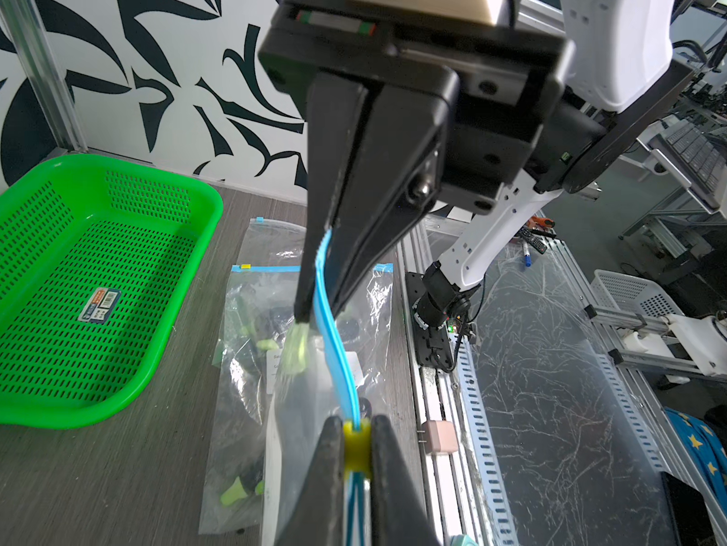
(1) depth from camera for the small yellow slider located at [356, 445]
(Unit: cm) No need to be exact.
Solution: 9 centimetres
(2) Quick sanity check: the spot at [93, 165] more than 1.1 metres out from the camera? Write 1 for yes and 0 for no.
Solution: 0
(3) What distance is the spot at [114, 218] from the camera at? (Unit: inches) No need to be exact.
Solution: 20 inches
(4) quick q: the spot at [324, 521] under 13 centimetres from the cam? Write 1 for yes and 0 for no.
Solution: 1
